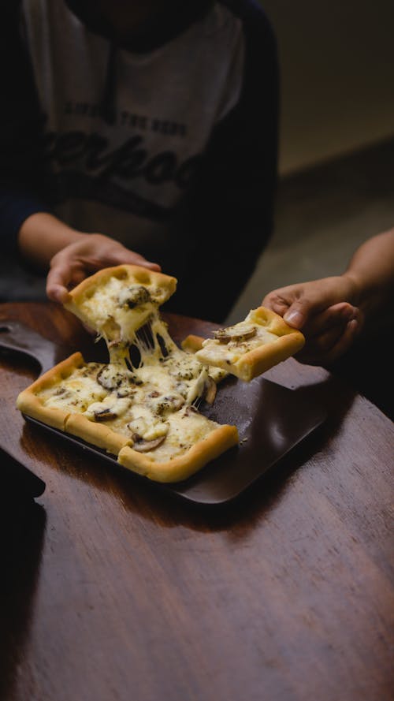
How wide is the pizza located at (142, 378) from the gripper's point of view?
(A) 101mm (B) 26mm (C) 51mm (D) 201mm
(D)
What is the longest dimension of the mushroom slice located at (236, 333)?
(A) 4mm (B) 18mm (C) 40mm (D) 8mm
(C)
